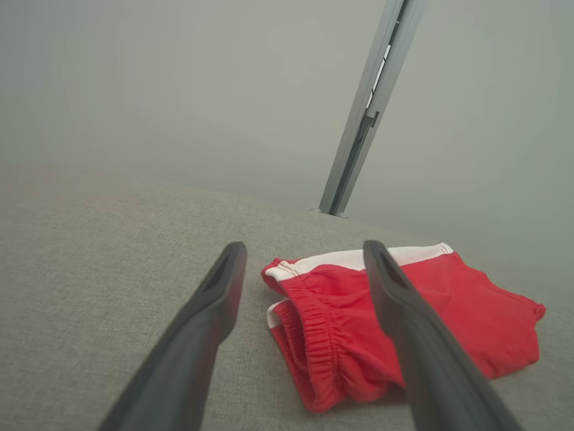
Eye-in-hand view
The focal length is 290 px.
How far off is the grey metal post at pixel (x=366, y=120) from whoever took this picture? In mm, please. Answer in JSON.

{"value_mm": 670}

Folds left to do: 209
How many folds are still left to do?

209 folds

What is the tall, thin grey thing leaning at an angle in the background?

It looks like a metal post or rail.

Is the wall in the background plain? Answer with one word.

Yes

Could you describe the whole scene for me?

A crumpled red piece of clothing with a white stripe lies on a plain greyish surface, with two dark gripper fingers reaching in from the bottom. Behind it are a plain pale wall and a slanted grey metal post.

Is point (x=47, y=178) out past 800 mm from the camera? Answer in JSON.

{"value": false}

